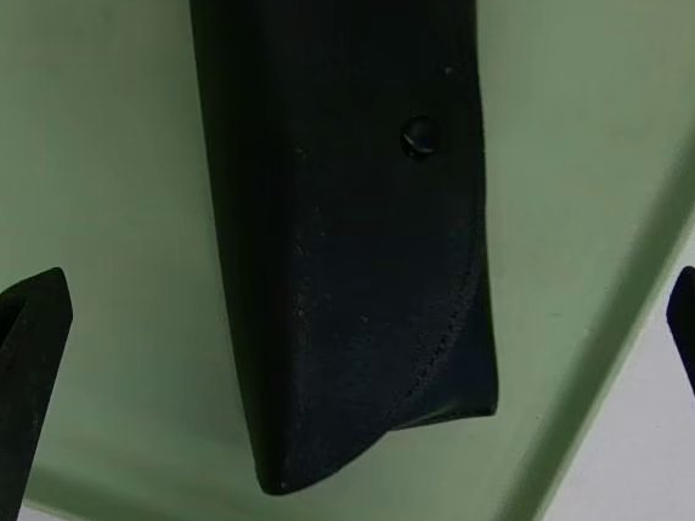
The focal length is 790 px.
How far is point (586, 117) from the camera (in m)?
0.22
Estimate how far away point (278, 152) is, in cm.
18.4
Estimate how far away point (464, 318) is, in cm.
20.3
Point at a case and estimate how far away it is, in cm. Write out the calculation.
Pixel: (346, 165)
Edges: (211, 191), (484, 179)
Size in pixels = sqrt((484 - 211)^2 + (191 - 179)^2) = 273 px
True size: about 6.8 cm
Depth = focal length * true size / size in pixels = 790 * 6.8 / 273 = 19.7 cm
